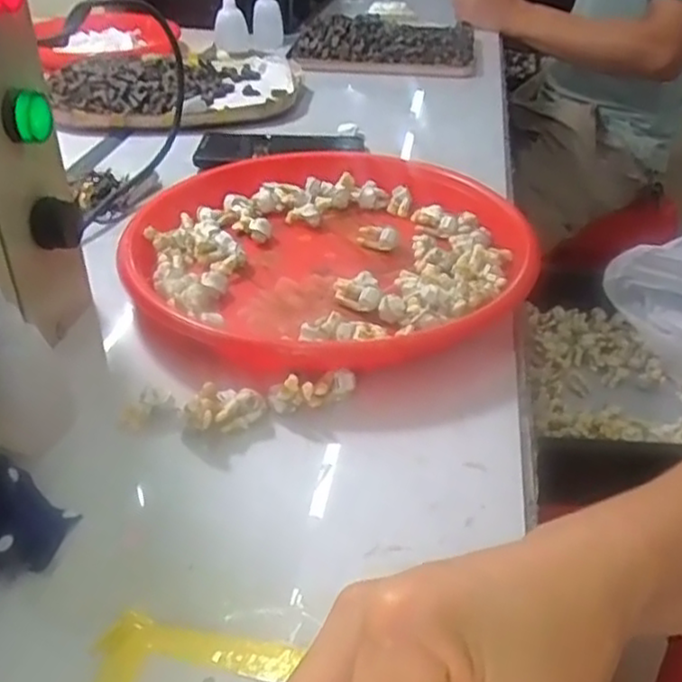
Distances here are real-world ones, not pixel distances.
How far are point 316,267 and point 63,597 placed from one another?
0.299m

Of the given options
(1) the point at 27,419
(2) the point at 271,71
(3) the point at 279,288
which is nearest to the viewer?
(1) the point at 27,419

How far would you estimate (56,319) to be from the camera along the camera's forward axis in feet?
1.500

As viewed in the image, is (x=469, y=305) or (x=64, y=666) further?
(x=469, y=305)

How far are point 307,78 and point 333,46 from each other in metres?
0.115

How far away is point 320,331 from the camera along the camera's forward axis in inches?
17.65

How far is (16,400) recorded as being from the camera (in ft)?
1.240

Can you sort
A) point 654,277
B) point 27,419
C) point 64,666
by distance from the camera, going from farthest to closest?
point 654,277
point 27,419
point 64,666

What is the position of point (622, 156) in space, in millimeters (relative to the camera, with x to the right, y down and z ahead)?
(476, -313, 1209)

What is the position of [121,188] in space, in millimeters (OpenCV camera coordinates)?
(-195, -136, 634)

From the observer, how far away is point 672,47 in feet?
3.553

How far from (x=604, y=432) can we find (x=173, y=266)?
17.47 inches

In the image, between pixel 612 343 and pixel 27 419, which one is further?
pixel 612 343

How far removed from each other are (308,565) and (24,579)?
4.96 inches

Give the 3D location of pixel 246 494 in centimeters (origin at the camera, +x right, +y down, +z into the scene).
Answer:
(-4.8, 7.8, 36.0)

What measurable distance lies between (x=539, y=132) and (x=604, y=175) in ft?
0.444

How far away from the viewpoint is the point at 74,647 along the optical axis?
0.296 m

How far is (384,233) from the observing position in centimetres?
55.6

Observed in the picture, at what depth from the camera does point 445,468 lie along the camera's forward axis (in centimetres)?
38.0

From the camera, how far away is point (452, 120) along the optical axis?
2.846ft

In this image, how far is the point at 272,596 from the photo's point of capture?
314 millimetres

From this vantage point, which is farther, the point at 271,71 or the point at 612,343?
the point at 271,71

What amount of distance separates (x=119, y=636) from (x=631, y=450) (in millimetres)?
451
